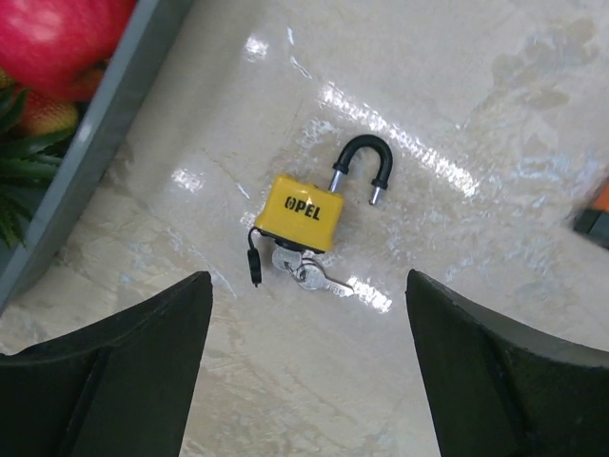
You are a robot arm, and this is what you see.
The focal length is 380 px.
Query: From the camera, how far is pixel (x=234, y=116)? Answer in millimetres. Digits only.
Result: 237
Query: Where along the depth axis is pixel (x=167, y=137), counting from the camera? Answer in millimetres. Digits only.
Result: 244
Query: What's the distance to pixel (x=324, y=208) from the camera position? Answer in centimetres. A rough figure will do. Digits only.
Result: 22
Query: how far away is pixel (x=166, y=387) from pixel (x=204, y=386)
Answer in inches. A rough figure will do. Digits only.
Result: 8
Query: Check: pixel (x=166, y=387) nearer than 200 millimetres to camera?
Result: yes
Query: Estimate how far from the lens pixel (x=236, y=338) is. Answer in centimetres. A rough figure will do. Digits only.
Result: 27
